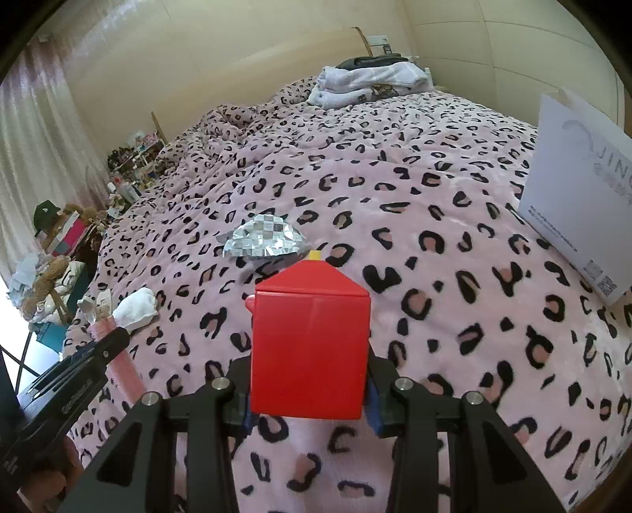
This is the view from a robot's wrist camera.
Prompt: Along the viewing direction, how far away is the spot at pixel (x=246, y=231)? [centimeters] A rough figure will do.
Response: That's 29 centimeters.

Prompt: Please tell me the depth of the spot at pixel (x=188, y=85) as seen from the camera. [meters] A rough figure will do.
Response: I'd estimate 1.16 meters.

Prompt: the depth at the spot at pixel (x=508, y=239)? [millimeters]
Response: The depth is 215 millimeters.

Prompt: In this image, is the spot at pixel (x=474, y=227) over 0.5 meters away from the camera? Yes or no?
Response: No.

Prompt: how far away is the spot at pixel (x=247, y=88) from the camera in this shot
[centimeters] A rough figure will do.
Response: Around 126 centimeters.

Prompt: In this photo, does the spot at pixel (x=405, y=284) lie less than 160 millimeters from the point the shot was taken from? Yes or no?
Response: No.

